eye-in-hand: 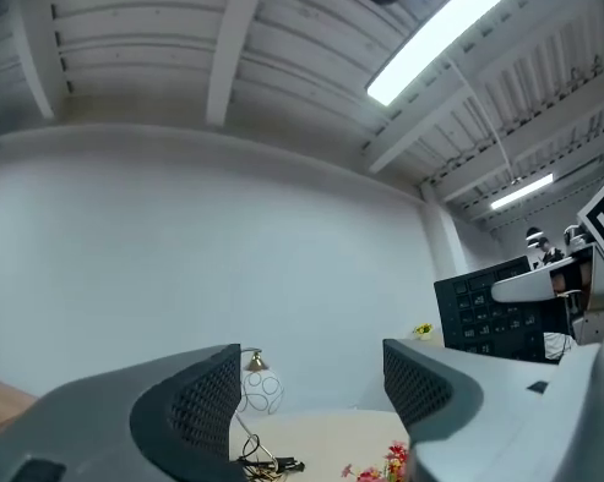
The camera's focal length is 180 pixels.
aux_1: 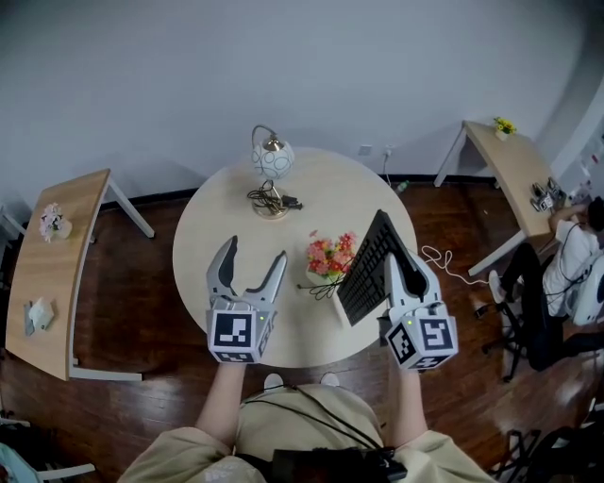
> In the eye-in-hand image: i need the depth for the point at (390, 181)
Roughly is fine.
Around 2.3m.
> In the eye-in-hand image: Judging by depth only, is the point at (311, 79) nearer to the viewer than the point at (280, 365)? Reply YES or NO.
NO.
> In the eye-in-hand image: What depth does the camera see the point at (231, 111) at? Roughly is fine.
Around 1.5m.
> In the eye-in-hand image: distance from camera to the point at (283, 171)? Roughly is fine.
Around 1.6m.
